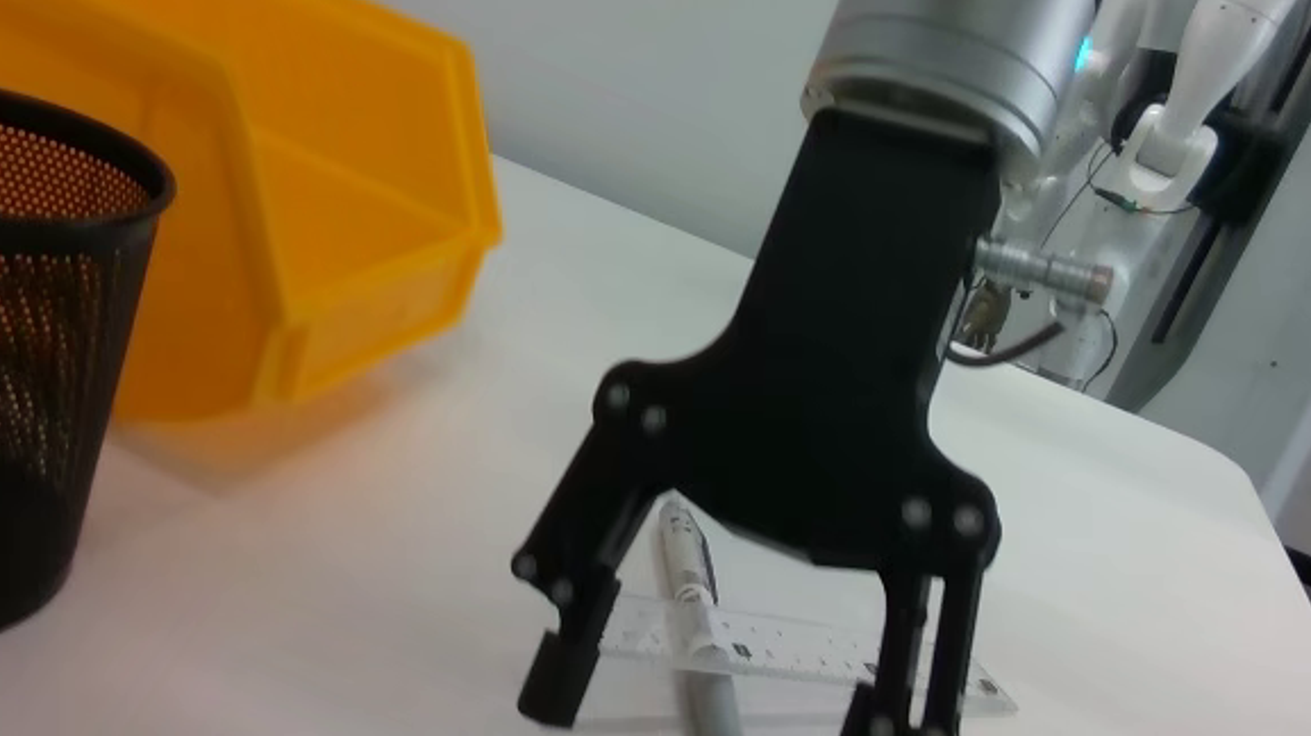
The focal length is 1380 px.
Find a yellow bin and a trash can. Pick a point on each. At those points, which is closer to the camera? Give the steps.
Yellow bin: pixel (330, 228), depth ≈ 50.6 cm
Trash can: pixel (57, 285), depth ≈ 28.5 cm
Depths: 28.5 < 50.6
Closer: trash can
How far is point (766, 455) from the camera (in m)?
0.257
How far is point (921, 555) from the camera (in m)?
0.249
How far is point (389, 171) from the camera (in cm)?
49.9
